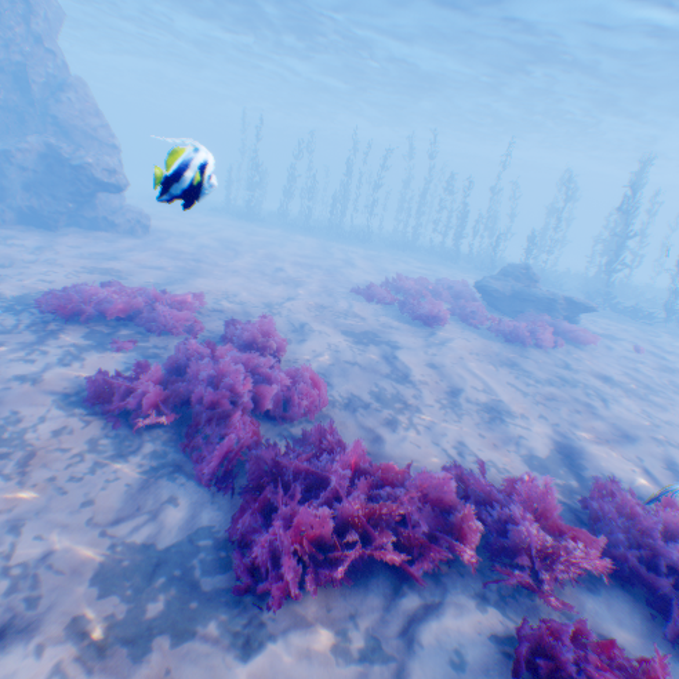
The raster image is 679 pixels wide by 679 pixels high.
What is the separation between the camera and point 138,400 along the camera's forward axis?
5722 mm

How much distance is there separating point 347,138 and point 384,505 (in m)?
81.7

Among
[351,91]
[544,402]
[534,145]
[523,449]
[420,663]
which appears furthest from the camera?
[534,145]

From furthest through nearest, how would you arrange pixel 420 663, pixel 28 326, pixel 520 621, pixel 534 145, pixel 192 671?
pixel 534 145, pixel 28 326, pixel 520 621, pixel 420 663, pixel 192 671

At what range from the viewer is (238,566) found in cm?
367

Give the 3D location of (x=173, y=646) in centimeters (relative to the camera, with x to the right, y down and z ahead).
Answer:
(-115, 211, 321)

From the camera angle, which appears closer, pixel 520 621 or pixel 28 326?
pixel 520 621

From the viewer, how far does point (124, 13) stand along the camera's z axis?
3015cm

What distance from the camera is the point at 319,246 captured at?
84.4 ft

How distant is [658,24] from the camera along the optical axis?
726 inches

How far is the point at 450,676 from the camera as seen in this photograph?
3362 mm

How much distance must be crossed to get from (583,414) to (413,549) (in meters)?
5.85

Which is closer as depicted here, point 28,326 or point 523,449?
point 523,449

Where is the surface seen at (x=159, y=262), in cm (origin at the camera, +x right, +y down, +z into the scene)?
(-585, -253, 1422)

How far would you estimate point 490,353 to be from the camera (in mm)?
11191

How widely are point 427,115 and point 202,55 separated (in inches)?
902

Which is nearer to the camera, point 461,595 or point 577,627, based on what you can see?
point 577,627

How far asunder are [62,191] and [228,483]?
1566 centimetres

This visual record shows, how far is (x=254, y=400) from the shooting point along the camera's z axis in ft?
20.4

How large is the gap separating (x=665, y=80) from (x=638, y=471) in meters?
28.5

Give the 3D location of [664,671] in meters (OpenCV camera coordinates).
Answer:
(2.36, 2.39, 3.36)

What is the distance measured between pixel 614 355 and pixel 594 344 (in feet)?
3.19

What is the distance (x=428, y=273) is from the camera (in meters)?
22.9
